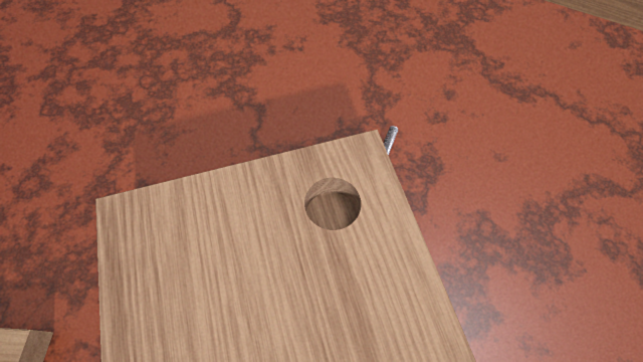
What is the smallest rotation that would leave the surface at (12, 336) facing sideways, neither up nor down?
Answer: Approximately 90 degrees.
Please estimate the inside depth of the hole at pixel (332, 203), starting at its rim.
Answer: Approximately 0.9 inches.
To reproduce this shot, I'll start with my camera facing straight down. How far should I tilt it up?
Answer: Approximately 26 degrees.
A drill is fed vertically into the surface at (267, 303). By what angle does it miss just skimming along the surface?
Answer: Approximately 90 degrees.
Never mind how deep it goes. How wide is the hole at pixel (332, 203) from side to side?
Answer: Approximately 1.4 inches.
